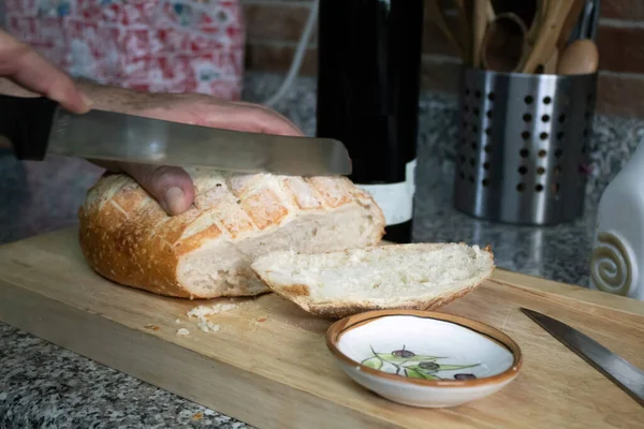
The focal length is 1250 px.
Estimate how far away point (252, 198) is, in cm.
81.0
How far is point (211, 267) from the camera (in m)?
0.804
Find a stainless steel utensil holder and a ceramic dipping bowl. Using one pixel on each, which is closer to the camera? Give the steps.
Stainless steel utensil holder: pixel (523, 146), depth ≈ 102.4 cm
Ceramic dipping bowl: pixel (423, 357), depth ≈ 69.4 cm
Compare the depths: 69.4 < 102.4
Closer: ceramic dipping bowl
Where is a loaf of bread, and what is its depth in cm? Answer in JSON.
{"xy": [220, 228], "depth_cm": 79.4}
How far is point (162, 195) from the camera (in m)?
0.806
